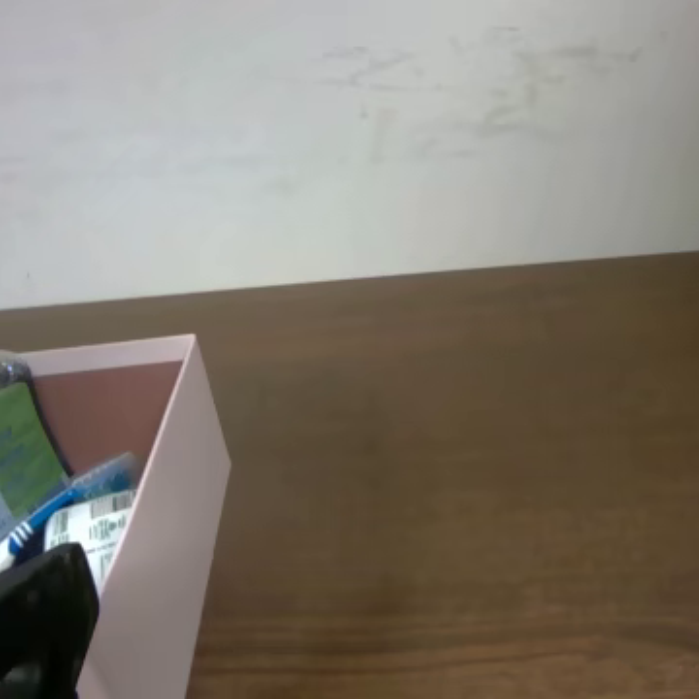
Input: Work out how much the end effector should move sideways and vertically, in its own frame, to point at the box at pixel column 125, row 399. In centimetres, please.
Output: left by 15.3, down by 10.1
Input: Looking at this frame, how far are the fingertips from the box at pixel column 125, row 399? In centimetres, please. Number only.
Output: 29.9
